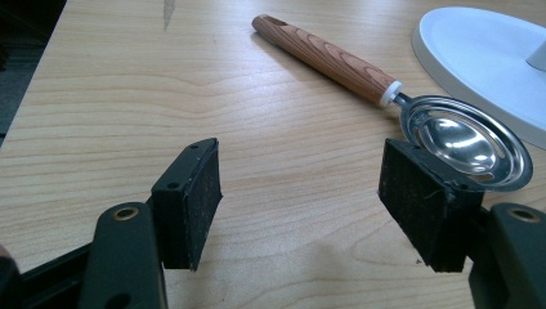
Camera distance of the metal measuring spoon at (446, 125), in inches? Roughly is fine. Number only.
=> 6
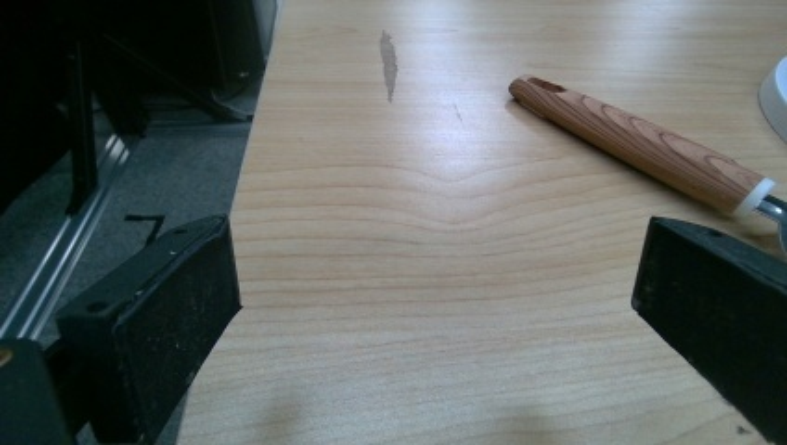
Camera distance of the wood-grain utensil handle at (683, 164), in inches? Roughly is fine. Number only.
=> 7
